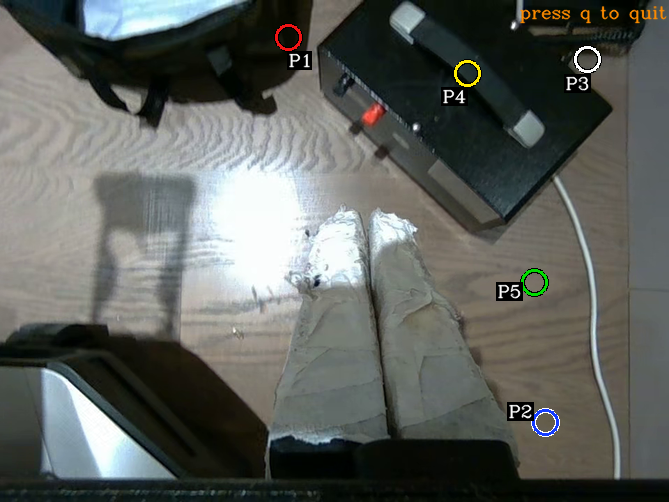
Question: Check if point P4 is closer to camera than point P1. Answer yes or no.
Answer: Yes.

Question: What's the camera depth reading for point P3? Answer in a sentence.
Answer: The camera is 62.1 centimeters from point P3.

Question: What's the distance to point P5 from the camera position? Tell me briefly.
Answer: 60.2 centimeters.

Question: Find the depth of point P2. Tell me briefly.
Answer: Close to 59.6 centimeters.

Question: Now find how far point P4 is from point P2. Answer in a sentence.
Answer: That's roughly 45.1 centimeters.

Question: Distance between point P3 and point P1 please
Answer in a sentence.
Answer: They're about 40.8 centimeters apart.

